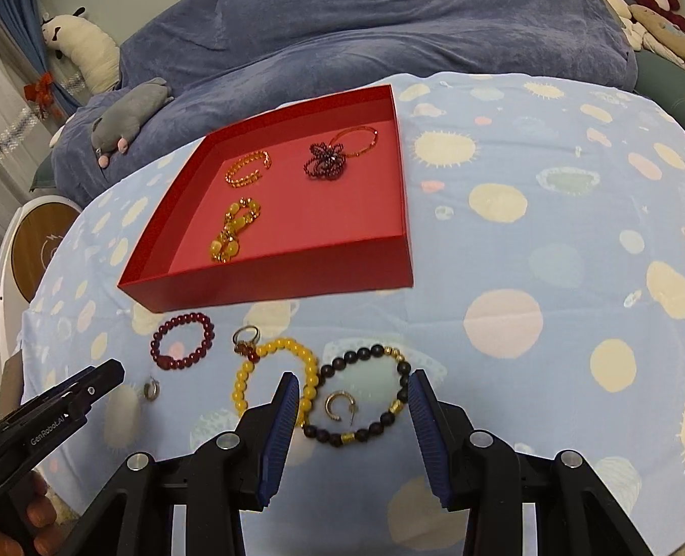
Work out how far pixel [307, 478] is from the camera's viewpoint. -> Around 147 mm.
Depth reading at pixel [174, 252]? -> Maybe 295 mm.
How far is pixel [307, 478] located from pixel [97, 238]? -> About 524 mm, straight-line.
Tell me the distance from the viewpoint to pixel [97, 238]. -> 421 mm or so.
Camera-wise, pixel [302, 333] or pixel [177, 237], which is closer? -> Pixel [302, 333] is closest.
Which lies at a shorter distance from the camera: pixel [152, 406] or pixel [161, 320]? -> Pixel [152, 406] is nearer the lens.
